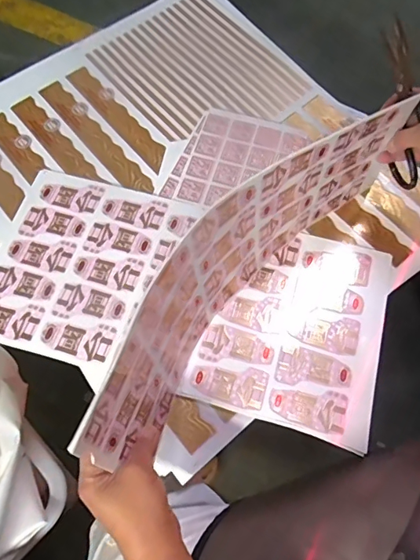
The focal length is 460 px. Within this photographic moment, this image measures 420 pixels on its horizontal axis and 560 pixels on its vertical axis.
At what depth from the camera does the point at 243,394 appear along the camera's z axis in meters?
0.533

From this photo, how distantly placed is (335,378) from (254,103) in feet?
1.415

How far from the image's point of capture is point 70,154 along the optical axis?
67.1 centimetres

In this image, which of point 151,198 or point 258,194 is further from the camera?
point 151,198

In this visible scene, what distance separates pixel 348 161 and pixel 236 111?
23.5cm

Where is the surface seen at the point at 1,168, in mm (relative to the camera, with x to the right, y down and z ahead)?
(-297, -159, 660)

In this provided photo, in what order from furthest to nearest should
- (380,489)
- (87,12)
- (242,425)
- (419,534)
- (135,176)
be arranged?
(87,12) > (135,176) > (242,425) > (380,489) > (419,534)

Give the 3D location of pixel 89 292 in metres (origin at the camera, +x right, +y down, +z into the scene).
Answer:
(-0.149, 0.015, 0.578)

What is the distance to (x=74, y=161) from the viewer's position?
26.29 inches

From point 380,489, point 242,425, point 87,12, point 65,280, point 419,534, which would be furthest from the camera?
point 87,12

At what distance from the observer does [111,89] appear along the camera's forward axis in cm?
71.4

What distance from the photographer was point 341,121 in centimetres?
67.7

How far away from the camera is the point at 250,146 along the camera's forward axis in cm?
65.9

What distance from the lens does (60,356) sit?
0.545 meters

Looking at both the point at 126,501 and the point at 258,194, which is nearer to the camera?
the point at 126,501

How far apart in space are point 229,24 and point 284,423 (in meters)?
0.635

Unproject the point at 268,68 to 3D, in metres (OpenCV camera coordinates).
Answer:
(0.093, -0.339, 0.723)

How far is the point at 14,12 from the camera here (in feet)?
4.812

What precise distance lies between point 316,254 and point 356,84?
119.6 centimetres

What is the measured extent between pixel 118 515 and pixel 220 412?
0.173 meters

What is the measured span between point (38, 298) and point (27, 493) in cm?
29.6

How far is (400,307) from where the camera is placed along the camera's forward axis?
1.042 meters

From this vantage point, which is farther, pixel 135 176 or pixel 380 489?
pixel 135 176
